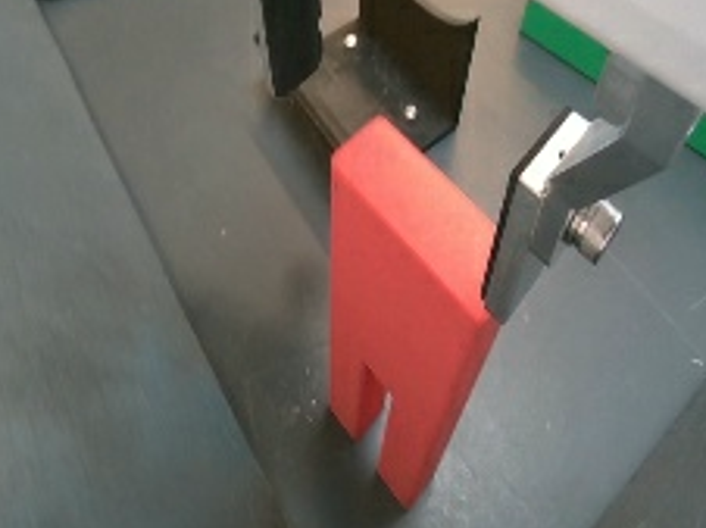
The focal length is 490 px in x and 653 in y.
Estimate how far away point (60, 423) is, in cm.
20.0
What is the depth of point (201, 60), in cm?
39.9
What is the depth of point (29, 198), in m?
0.266
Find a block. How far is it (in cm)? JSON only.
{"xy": [410, 251], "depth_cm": 15.1}
